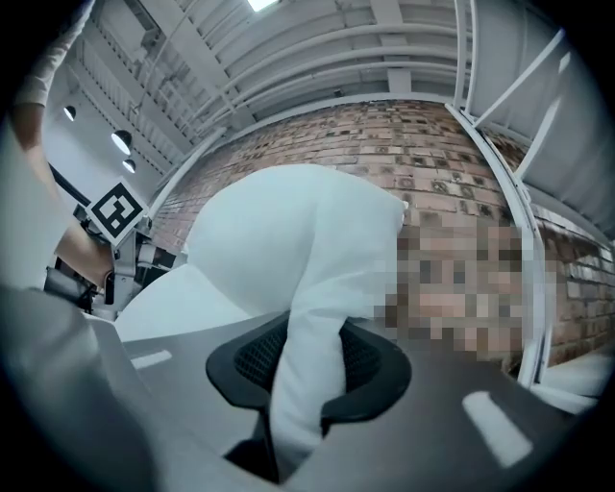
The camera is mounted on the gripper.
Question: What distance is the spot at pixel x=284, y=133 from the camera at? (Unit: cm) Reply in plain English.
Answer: The distance from the camera to the spot at pixel x=284, y=133 comes out to 83.4 cm.

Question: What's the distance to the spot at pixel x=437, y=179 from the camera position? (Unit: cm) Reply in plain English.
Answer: Along the camera's viewing axis, the spot at pixel x=437, y=179 is 31.6 cm out.

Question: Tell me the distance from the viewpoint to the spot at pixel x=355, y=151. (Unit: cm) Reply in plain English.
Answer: The z-distance from the camera to the spot at pixel x=355, y=151 is 48.6 cm.

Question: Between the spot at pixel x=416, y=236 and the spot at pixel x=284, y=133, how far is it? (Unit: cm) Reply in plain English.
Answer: The straight-line distance between the spot at pixel x=284, y=133 and the spot at pixel x=416, y=236 is 100.0 cm.

